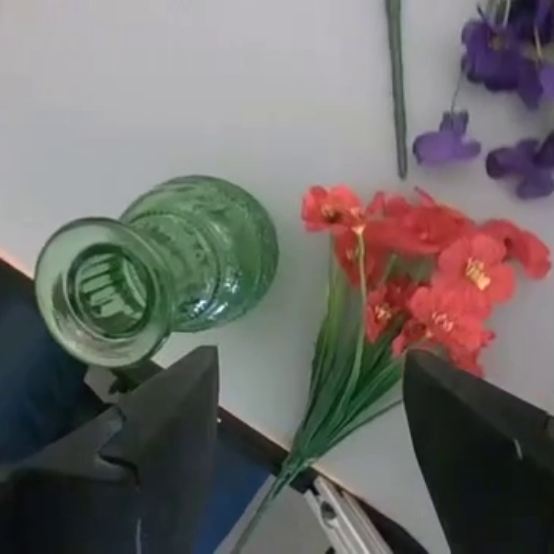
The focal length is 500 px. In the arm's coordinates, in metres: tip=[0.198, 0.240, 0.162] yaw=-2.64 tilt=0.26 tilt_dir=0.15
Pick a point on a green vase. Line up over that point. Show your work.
Green vase: pixel (159, 270)
Going straight down, the gripper lands at: (360, 247)
Gap right in the picture ~ -0.057 m
Gap up in the picture ~ 0.008 m (measured in the arm's xy plane; from this camera angle, the point appears below the landing spot)
Picture right, in the arm's axes = (cos(yaw), sin(yaw)) = (cos(-2.64), sin(-2.64)) = (-0.877, -0.481)
Picture up, in the arm's axes = (-sin(yaw), cos(yaw)) = (0.481, -0.877)
Move = gap right * picture right + gap up * picture up = -0.057 * (-0.877, -0.481) + 0.008 * (0.481, -0.877) = (0.054, 0.020) m
Target = tip + move = (0.198, 0.240) + (0.054, 0.020) = (0.252, 0.260) m
Distance to move = sqrt(0.054**2 + 0.020**2) = 0.058 m
Lined up before the move (within 0.02 m)? 0.058 >= 0.02, so no
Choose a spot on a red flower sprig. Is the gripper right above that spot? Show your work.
Red flower sprig: pixel (428, 293)
Going straight down, the gripper lands at: (360, 247)
Gap right in the picture ~ 0.031 m
Gap up in the picture ~ -0.016 m
Picture right, in the arm's axes = (cos(yaw), sin(yaw)) = (cos(-2.64), sin(-2.64)) = (-0.877, -0.481)
Picture up, in the arm's axes = (-sin(yaw), cos(yaw)) = (0.481, -0.877)
Move = gap right * picture right + gap up * picture up = 0.031 * (-0.877, -0.481) + (-0.016) * (0.481, -0.877) = (-0.035, -0.001) m
Target = tip + move = (0.198, 0.240) + (-0.035, -0.001) = (0.163, 0.239) m
Distance to move = sqrt((-0.035)**2 + (-0.001)**2) = 0.035 m
Lined up (within 0.02 m)? 0.035 >= 0.02, so no
